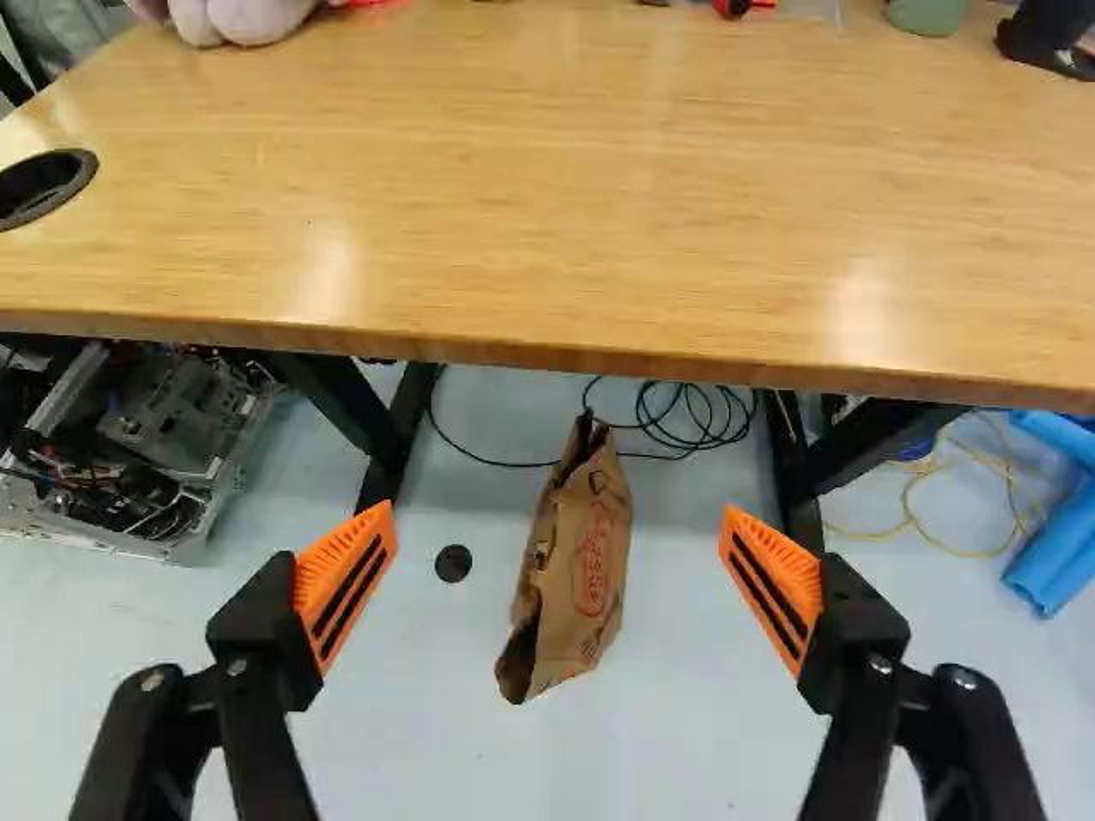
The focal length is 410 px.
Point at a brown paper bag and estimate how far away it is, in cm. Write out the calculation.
Position in the image: (568, 599)
Endpoints: (546, 688), (611, 435)
Apparent span = √((611 − 546)² + (688 − 435)²) = 261 px
Physical span ≈ 34.9 cm
Depth = focal length × physical span / apparent span = 410 × 34.9 / 261 = 54.8 cm
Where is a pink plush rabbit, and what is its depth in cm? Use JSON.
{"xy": [202, 24], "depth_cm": 33.9}
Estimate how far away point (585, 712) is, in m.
0.709
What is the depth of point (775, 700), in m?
0.723
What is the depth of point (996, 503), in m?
0.903
